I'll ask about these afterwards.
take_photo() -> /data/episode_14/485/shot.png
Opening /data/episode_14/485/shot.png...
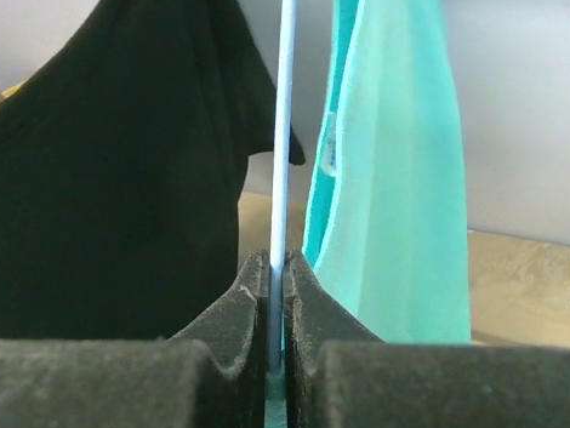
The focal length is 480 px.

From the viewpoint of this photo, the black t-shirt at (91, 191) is 23.4 cm away.
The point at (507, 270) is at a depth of 57.6 cm.
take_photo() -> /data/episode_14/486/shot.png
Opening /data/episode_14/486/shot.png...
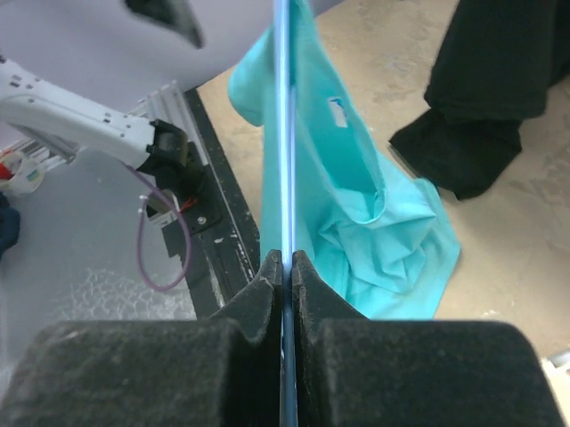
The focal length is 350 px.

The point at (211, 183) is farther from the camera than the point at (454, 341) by 62.2 cm.
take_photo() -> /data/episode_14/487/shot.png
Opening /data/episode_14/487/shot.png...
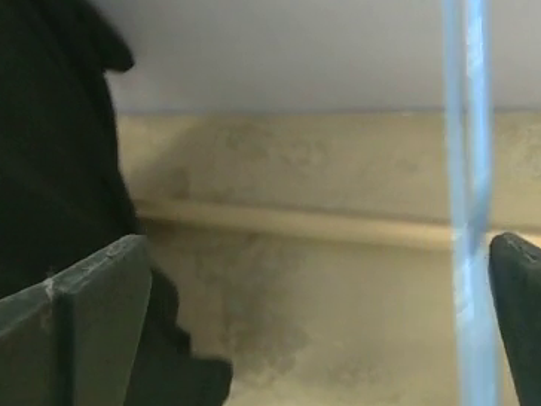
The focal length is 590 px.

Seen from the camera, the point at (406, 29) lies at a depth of 54.4 cm.
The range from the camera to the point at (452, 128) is 60.8 cm.
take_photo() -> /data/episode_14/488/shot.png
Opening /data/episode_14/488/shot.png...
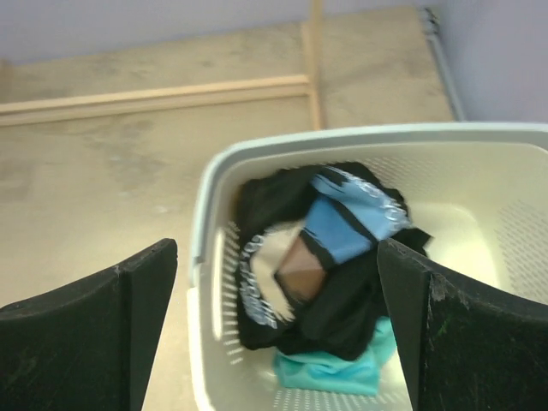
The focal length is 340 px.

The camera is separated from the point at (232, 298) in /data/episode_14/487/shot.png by 62.6 cm.
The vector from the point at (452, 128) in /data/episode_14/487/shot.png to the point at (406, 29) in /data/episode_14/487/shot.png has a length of 12.6 cm.
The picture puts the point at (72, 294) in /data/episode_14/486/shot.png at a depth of 65.0 cm.
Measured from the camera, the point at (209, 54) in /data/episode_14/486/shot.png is 77.4 cm away.
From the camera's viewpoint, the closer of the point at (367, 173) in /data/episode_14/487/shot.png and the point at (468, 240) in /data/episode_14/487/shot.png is the point at (468, 240) in /data/episode_14/487/shot.png.
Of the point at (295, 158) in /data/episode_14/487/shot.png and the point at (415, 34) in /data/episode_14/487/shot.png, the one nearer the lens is the point at (415, 34) in /data/episode_14/487/shot.png.
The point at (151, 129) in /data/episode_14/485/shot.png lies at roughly 28.0 cm from the camera.
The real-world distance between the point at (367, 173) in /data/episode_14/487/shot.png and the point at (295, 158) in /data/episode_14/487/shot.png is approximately 9.0 cm.
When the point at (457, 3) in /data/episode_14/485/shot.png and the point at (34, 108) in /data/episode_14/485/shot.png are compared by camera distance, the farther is the point at (457, 3) in /data/episode_14/485/shot.png.
